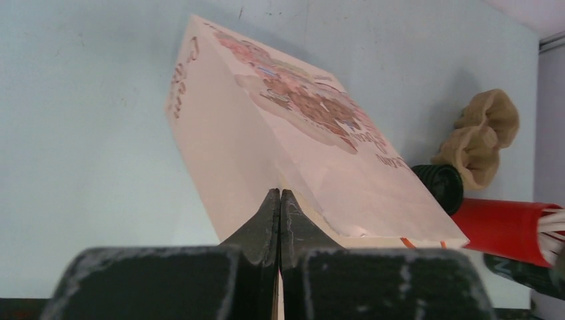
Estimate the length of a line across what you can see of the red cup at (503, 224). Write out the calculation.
True size ~ 9.9 cm
Endpoints: (498, 255), (508, 201)
Apparent size = sqrt((508 - 498)**2 + (255 - 201)**2) = 55 px
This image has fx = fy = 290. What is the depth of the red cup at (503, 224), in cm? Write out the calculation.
Distance = focal length * true size / apparent size = 290 * 9.9 / 55 = 52.2 cm
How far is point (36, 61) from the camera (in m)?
0.34
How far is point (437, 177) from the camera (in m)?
0.50
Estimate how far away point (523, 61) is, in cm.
73.4
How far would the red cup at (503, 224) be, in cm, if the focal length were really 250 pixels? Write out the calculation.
Distance = focal length * true size / apparent size = 250 * 9.9 / 55 = 45.0 cm
